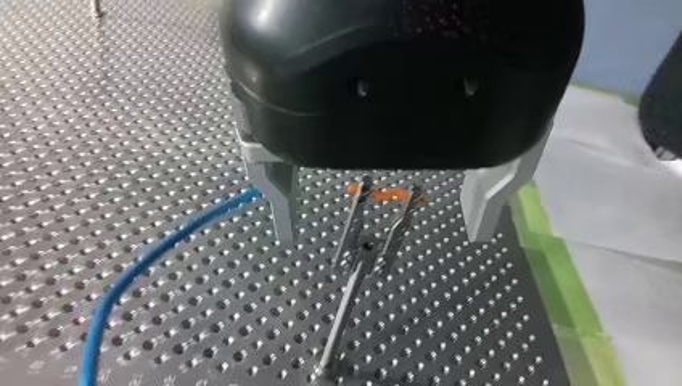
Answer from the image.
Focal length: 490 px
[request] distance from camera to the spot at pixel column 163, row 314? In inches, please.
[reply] Looks like 13.7 in.
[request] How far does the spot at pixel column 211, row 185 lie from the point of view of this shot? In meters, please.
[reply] Approximately 0.460 m.
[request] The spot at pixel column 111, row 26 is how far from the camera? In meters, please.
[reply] 0.651 m.
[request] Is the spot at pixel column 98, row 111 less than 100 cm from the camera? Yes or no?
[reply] yes
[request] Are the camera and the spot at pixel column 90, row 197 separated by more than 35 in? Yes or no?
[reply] no
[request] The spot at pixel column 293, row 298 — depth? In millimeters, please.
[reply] Maybe 383 mm.
